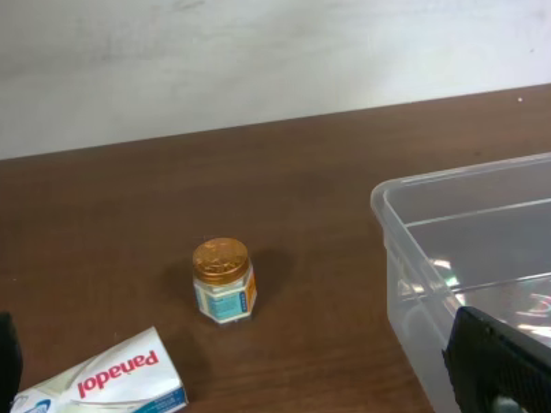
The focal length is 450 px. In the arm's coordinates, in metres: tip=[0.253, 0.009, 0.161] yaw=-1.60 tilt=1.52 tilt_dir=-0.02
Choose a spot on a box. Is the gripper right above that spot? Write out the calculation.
Box: pixel (122, 386)
Spot straight below the gripper: below the image
Offset right in the image: about -0.086 m
Offset up in the image: about 0.100 m
Image right, in the arm's axes = (cos(yaw), sin(yaw)) = (cos(-1.60), sin(-1.60)) = (-0.029, -1.000)
Image up, in the arm's axes = (-sin(yaw), cos(yaw)) = (1.000, -0.029)
Move = offset right * image right + offset up * image up = -0.086 * (-0.029, -1.000) + 0.100 * (1.000, -0.029) = (0.102, 0.083) m
Goal = tip + move = (0.253, 0.009) + (0.102, 0.083) = (0.355, 0.092) m
Distance to move = sqrt(0.102^2 + 0.083^2) = 0.132 m
Lined up (within 0.02 m)? 0.132 >= 0.02, so no
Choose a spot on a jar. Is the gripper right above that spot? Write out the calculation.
Jar: pixel (226, 291)
Spot straight below the gripper: below the image
Offset right in the image: about -0.026 m
Offset up in the image: about 0.163 m
Image right, in the arm's axes = (cos(yaw), sin(yaw)) = (cos(-1.60), sin(-1.60)) = (-0.029, -1.000)
Image up, in the arm's axes = (-sin(yaw), cos(yaw)) = (1.000, -0.029)
Move = offset right * image right + offset up * image up = -0.026 * (-0.029, -1.000) + 0.163 * (1.000, -0.029) = (0.164, 0.021) m
Goal = tip + move = (0.253, 0.009) + (0.164, 0.021) = (0.417, 0.030) m
Distance to move = sqrt(0.164^2 + 0.021^2) = 0.165 m
Lined up (within 0.02 m)? 0.165 >= 0.02, so no
